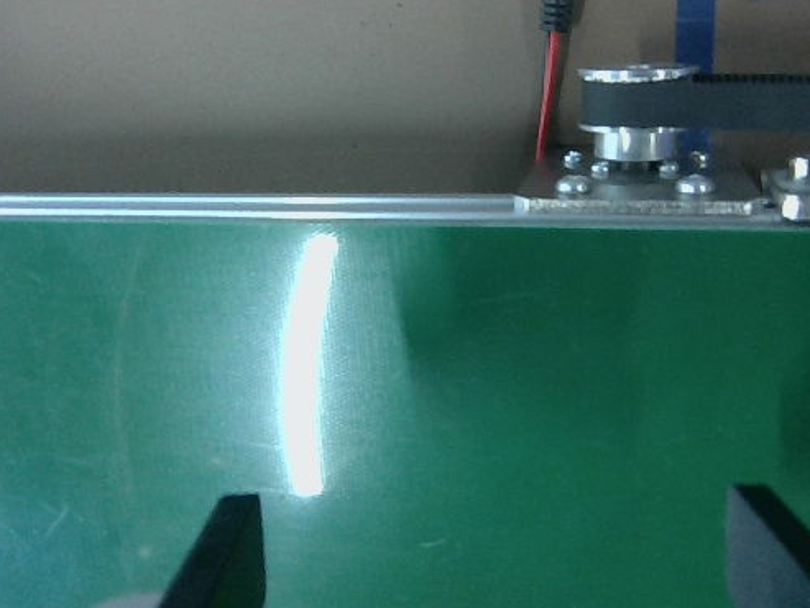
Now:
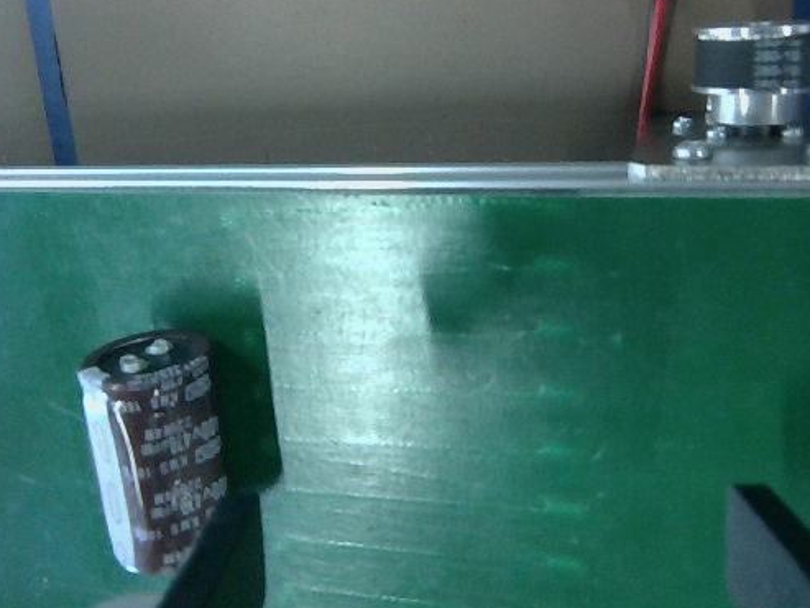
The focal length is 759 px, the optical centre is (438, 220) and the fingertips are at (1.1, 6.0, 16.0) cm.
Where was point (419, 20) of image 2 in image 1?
[329, 53]
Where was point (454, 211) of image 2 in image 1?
[379, 238]
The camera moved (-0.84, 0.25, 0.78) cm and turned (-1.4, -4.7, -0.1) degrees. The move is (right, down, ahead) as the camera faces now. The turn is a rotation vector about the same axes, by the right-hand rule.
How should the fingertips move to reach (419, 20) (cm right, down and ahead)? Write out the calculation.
Same point in image 1: (329, 53)
Lens distortion: small
Corrected for the turn = (329, 53) rotated by (1.4, 4.7, 0.1) degrees = (392, 35)
Parallax in x = 392 − 419 = -27 px
Pixels from centre = 392 − 438 = -46 px
Depth = (focal length × move right − pixels from centre × move ahead) ÷ parallax = (759 × (-0.84) − (-46) × 0.78) ÷ (-27) = (-637.56 − (-35.88)) ÷ (-27) = -601.68 ÷ (-27) = 22.3 cm
Right of the camera = (x − centre x) × depth ÷ focal length = (419 − 438) × 22.3 ÷ 759 = -0.6 cm
Down from the camera = (y − centre y) × depth ÷ focal length = (20 − 220) × 22.3 ÷ 759 = -5.9 cm
From the fingertips = (right, down, depth) − fingertips = (-0.6, -5.9, 22.3) − (1.1, 6.0, 16.0) = (-1.7, -11.9, 6.3) cm
Between the fingers? no
